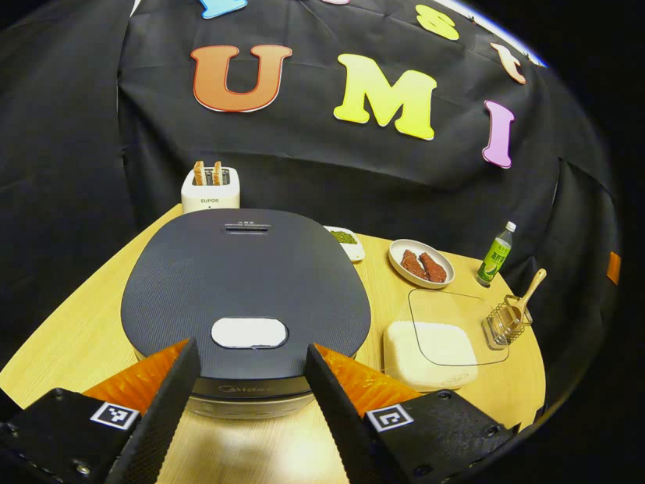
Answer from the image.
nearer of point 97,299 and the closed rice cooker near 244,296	closed rice cooker near 244,296
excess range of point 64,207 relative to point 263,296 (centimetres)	24
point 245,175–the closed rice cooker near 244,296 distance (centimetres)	62
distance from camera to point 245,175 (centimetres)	71
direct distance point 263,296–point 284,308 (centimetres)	2
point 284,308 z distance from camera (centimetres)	18
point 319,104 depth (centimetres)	64
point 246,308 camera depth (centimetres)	17
